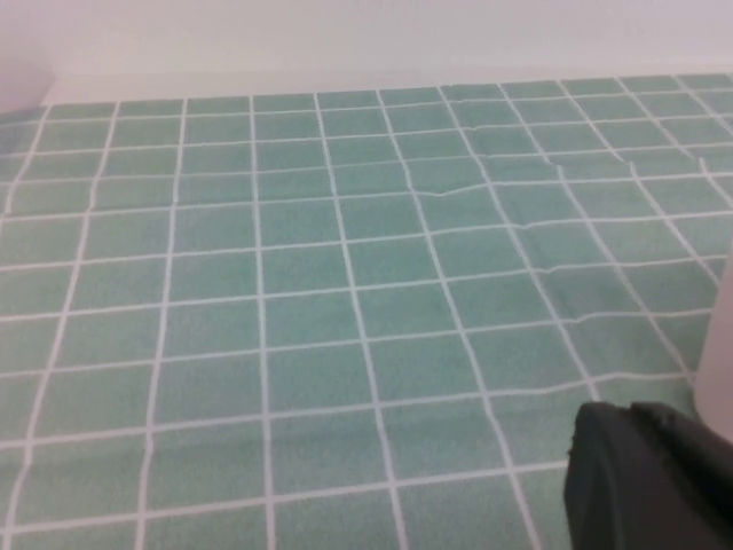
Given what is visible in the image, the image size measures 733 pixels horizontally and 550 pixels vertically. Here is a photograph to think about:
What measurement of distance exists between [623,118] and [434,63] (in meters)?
0.155

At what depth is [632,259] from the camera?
1.248 feet

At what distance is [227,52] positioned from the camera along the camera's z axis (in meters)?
0.544

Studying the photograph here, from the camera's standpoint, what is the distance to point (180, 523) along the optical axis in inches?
10.02

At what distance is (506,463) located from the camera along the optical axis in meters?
0.274

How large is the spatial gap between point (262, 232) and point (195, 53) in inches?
8.77

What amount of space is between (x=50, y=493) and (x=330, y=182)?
0.245 m

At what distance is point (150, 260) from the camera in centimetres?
37.2

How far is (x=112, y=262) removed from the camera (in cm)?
37.1

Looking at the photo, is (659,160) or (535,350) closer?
(535,350)

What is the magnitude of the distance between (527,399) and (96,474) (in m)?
0.178

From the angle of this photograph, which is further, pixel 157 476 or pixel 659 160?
pixel 659 160

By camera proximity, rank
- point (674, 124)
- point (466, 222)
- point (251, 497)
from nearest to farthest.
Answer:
1. point (251, 497)
2. point (466, 222)
3. point (674, 124)

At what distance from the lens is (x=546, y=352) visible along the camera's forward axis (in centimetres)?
32.2

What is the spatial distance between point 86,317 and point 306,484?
0.145 m

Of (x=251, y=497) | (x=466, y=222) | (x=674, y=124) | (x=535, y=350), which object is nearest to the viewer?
(x=251, y=497)

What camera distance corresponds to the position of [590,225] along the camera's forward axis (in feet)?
1.330

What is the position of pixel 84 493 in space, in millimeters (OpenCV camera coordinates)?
(-104, 79, 264)

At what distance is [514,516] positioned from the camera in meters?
0.257

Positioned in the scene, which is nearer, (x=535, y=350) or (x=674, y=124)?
(x=535, y=350)

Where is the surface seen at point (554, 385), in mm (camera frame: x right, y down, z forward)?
(86, 45, 306)

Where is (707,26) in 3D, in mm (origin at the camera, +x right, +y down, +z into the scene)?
(287, -213, 577)

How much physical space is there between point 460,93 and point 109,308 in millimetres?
330
